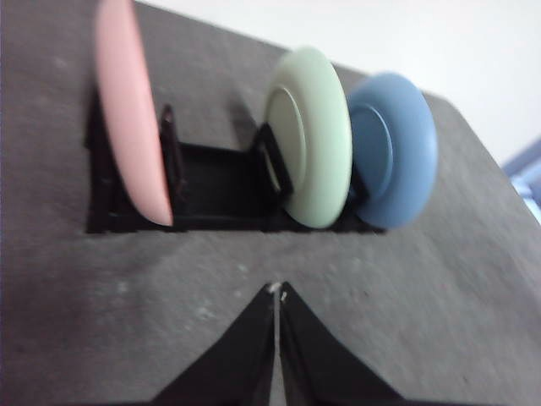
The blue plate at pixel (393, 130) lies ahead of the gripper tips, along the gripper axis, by 30.8 cm.
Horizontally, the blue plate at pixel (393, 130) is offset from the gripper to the right.
